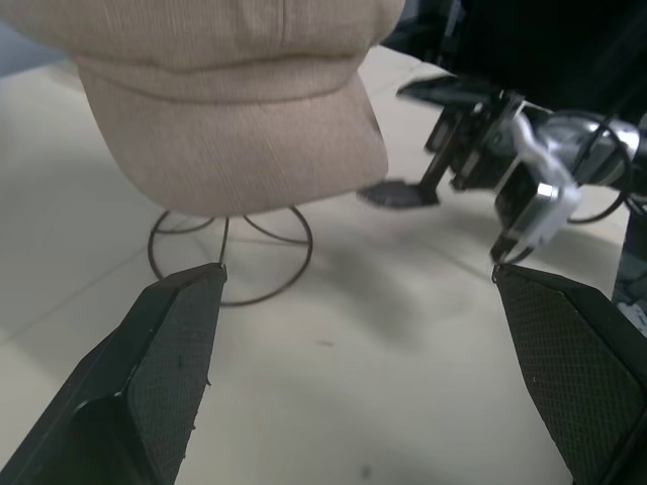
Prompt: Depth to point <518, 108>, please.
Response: The distance between the lens and point <518, 108> is 26.5 centimeters.

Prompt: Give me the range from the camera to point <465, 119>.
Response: In this image, the depth of point <465, 119> is roughly 28.3 centimeters.

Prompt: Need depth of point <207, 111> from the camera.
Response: From the viewpoint of this photo, point <207, 111> is 17.9 centimeters away.

